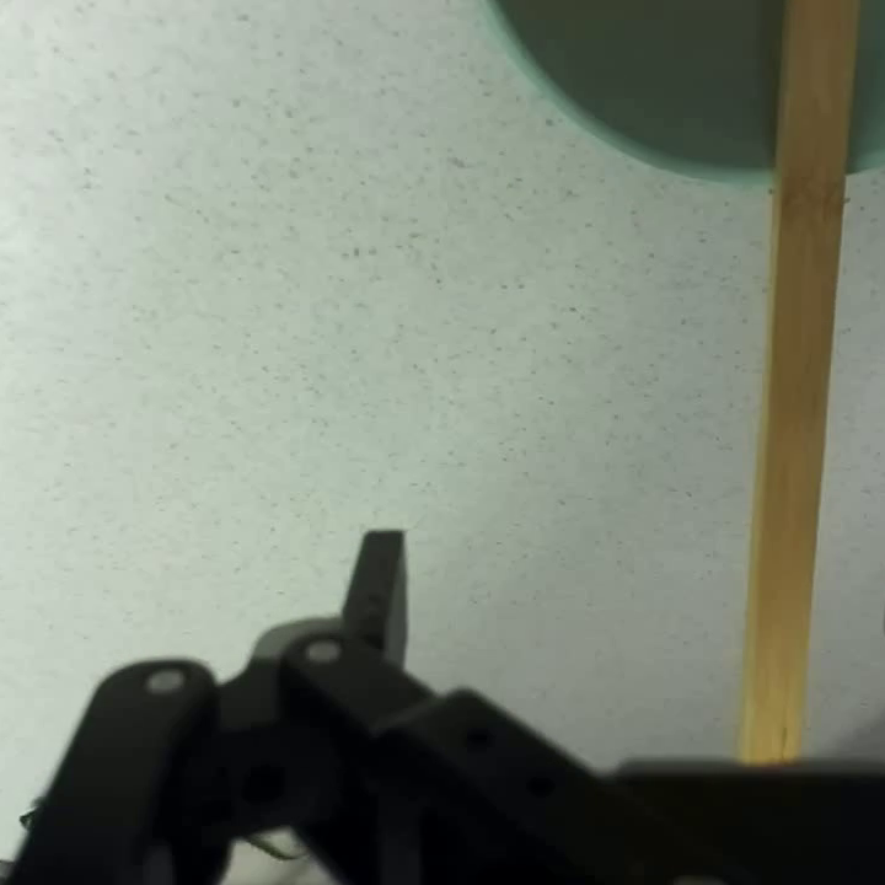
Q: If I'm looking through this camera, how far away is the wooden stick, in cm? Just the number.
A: 20.1
